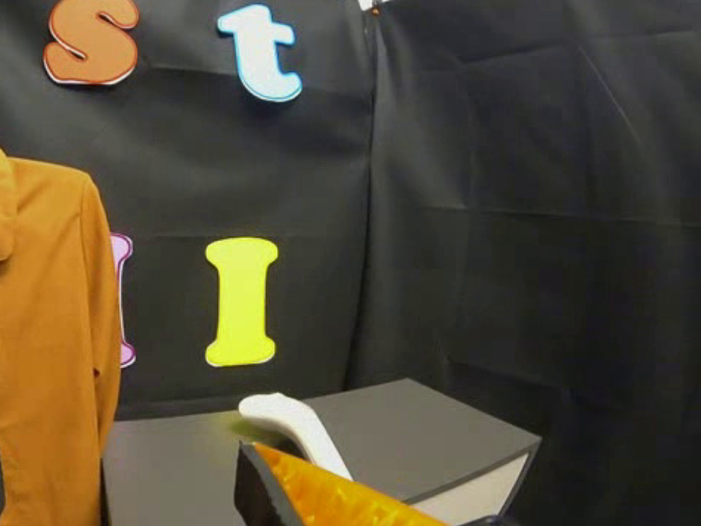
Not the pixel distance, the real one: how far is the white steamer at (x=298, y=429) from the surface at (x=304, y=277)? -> 61 centimeters.
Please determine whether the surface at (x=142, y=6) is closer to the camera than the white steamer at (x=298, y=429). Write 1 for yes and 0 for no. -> 0
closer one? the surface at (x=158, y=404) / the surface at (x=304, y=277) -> The surface at (x=158, y=404).
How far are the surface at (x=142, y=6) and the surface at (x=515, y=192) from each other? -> 92 centimeters.
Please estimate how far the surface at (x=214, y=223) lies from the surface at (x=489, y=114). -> 70 centimeters.
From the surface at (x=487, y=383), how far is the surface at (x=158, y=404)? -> 74 centimeters.
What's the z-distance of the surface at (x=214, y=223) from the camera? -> 96 centimeters.
